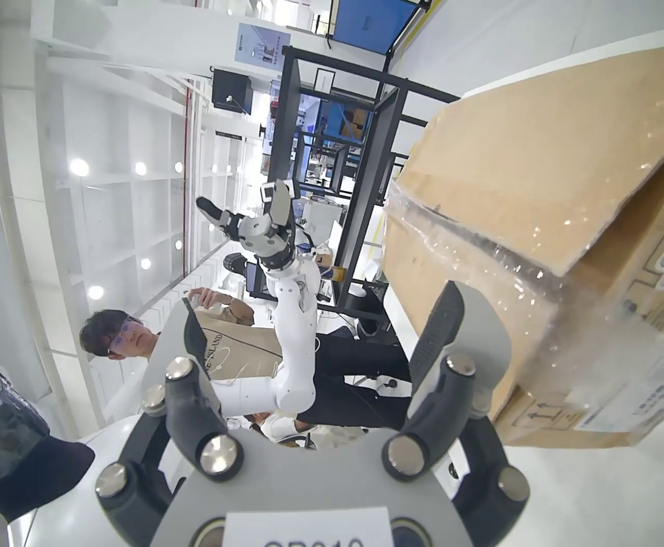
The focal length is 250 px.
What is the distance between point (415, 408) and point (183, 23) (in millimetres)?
4594

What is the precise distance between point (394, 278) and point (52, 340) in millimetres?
4503

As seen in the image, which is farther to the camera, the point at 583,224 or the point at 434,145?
the point at 434,145

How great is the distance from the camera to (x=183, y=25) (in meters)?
2.817

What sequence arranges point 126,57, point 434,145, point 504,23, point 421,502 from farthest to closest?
1. point 126,57
2. point 504,23
3. point 434,145
4. point 421,502

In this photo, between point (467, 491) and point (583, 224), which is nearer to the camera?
point (467, 491)

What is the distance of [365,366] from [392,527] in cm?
107.3

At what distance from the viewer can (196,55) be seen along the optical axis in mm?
2958

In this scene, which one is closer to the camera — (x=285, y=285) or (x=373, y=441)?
(x=373, y=441)

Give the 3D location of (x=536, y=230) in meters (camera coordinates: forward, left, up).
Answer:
(0.144, -0.126, 0.029)

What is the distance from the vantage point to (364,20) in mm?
2729

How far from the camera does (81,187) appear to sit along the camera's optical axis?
3.056 m

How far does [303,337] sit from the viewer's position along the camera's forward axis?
1.850 ft

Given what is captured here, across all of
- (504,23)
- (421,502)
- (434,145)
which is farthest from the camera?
(504,23)

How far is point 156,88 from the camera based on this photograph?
3725 millimetres

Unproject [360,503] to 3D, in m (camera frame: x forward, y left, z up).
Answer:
(0.050, -0.007, -0.045)

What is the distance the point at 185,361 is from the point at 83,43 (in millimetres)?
4771

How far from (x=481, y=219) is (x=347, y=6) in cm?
388.8

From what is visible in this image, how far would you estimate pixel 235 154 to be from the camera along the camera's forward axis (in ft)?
16.383

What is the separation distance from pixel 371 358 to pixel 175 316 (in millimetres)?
1048

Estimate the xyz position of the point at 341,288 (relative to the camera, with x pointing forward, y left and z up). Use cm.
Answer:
(106.7, -6.2, -5.2)

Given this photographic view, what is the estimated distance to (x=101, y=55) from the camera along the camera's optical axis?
2.791 meters

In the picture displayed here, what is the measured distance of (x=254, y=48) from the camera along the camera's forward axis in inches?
117.66
